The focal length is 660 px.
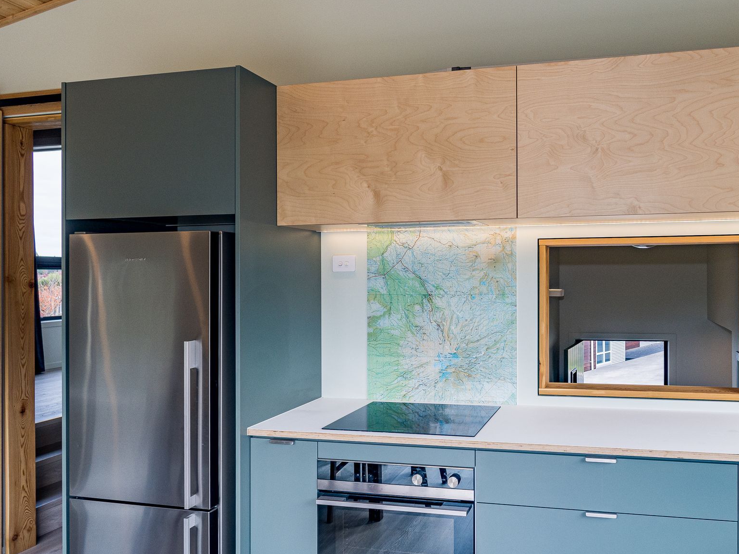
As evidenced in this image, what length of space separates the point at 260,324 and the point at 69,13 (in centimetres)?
212

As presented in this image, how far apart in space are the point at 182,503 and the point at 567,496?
132cm

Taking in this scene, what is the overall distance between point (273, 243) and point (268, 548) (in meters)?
1.14

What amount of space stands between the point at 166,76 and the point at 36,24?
1561 mm

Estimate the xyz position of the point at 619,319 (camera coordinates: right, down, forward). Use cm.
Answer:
(104, 18, 260)

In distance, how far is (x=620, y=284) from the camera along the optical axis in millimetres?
2593

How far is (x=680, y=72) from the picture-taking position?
2121 mm

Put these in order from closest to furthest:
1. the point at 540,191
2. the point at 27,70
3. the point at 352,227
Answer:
the point at 540,191, the point at 352,227, the point at 27,70

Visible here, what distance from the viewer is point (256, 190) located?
251 cm

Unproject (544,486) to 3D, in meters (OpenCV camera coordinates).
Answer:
(0.58, 0.68, 2.08)

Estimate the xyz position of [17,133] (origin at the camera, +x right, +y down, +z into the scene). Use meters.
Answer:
(-1.83, -0.76, 3.73)

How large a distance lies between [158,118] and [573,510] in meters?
2.00

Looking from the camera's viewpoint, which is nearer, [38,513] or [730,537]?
[730,537]

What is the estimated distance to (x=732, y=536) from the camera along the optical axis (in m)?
1.87

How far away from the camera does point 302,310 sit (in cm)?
285

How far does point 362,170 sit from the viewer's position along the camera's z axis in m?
2.53

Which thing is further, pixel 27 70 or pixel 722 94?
pixel 27 70

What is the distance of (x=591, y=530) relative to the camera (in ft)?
6.62

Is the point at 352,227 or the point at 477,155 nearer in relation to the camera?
the point at 477,155

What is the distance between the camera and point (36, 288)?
3873 mm

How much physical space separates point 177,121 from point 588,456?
1851 millimetres

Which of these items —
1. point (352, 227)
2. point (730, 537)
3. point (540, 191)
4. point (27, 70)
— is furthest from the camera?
point (27, 70)

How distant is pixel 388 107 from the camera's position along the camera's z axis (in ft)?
8.17
